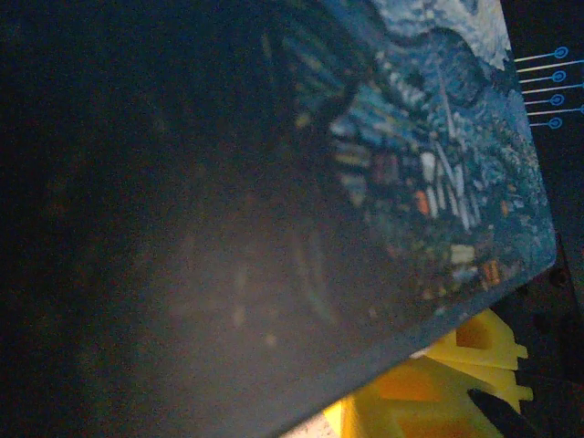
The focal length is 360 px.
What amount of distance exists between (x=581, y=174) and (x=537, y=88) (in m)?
0.159

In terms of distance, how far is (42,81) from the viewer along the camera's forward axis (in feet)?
0.109

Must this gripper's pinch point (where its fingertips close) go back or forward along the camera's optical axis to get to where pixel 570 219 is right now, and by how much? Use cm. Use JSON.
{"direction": "forward", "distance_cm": 47.0}

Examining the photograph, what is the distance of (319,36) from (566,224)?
2.225ft

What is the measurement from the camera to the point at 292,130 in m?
0.044

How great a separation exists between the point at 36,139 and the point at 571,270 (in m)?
0.140

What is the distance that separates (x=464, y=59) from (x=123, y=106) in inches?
2.62

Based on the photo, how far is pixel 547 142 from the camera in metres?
0.579

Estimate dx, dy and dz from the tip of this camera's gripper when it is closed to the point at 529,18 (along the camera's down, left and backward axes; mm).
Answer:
(-368, -396, -495)

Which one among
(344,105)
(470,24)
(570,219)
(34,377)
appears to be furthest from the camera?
(570,219)

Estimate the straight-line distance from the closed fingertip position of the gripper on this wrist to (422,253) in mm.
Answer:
54

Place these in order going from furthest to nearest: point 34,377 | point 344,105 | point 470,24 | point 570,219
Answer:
point 570,219, point 470,24, point 344,105, point 34,377

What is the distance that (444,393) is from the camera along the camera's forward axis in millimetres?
61

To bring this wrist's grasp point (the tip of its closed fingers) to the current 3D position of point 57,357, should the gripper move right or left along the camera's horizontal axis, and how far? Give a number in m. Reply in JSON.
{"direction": "left", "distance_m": 0.021}

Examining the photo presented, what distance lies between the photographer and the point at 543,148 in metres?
0.582

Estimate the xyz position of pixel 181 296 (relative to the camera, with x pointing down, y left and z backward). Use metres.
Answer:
(0.008, 0.011, -0.034)

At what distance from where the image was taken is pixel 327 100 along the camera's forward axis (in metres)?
0.048

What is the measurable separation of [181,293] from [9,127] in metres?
0.021

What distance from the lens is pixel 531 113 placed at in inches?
23.25

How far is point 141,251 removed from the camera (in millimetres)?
34

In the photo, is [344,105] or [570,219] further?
[570,219]

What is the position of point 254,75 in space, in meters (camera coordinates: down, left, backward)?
(-0.018, 0.005, -0.044)

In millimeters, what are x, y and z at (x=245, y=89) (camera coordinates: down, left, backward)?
(-16, 6, -43)

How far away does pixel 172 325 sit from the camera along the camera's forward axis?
0.110 ft

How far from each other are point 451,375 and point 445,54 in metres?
0.061

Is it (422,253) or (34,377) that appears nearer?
(34,377)
